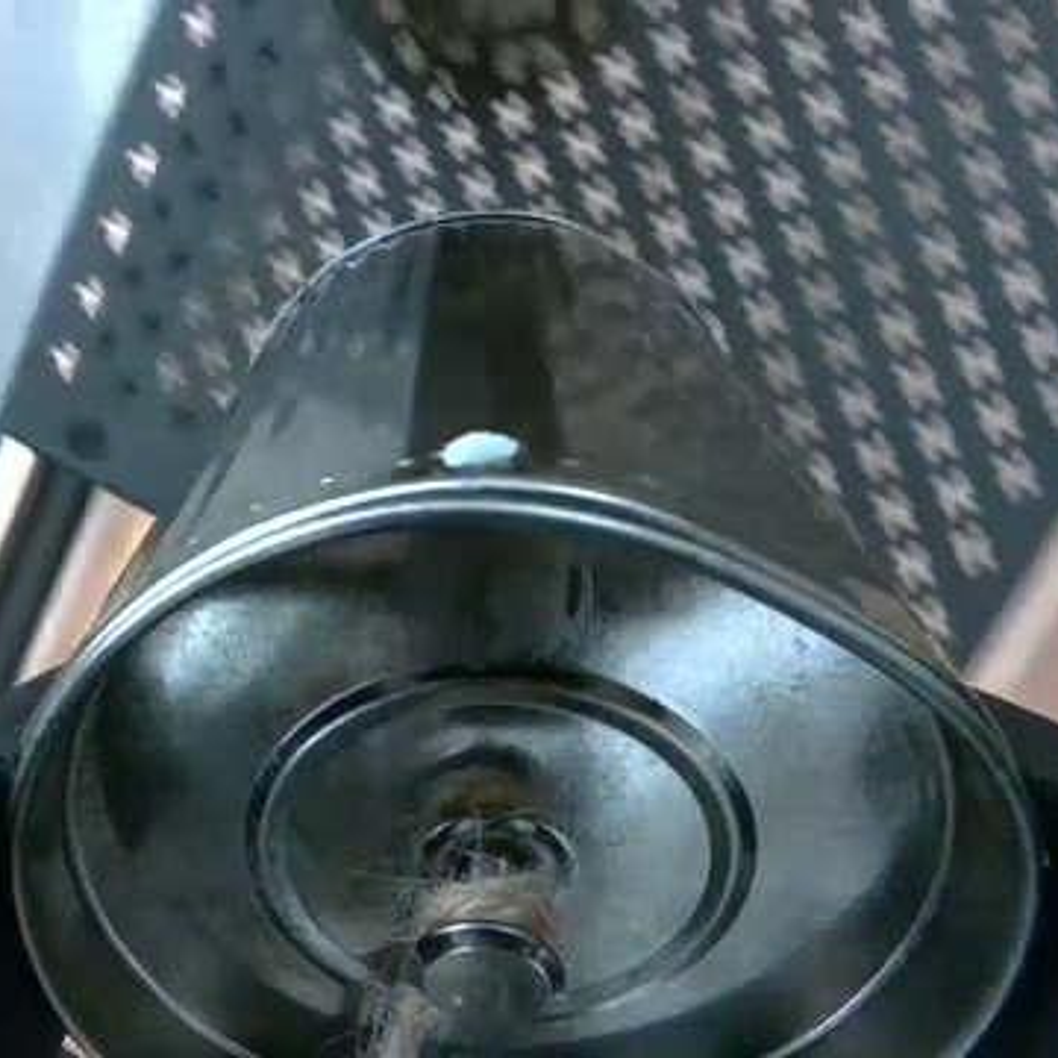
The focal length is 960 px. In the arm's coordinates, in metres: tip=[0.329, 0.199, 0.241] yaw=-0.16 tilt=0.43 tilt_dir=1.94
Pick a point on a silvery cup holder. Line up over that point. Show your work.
Silvery cup holder: pixel (512, 733)
Where the gripper would land: (485, 705)
Offset right in the image ~ 0.006 m
Offset up in the image ~ 0.001 m
Image right, in the arm's axes = (cos(yaw), sin(yaw)) = (cos(-0.16), sin(-0.16)) = (0.987, -0.159)
Image up, in the arm's axes = (-sin(yaw), cos(yaw)) = (0.159, 0.987)
Move = offset right * image right + offset up * image up = 0.006 * (0.987, -0.159) + 0.001 * (0.159, 0.987) = (0.006, 0.000) m
Goal = tip + move = (0.329, 0.199) + (0.006, 0.000) = (0.335, 0.199) m
Length of the move = sqrt(0.006**2 + 0.000**2) = 0.006 m
Lined up before the move (within 0.02 m)? 0.006 < 0.02, so yes
